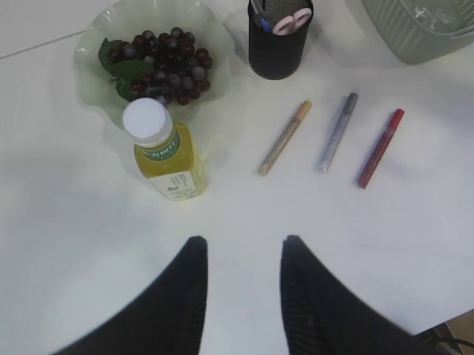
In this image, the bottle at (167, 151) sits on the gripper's left.
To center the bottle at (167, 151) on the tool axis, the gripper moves 7.0 cm to the left and 3.9 cm down.
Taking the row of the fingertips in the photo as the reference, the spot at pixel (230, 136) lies above it.
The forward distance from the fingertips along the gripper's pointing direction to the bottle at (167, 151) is 22.4 cm.
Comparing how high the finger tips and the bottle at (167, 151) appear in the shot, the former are lower.
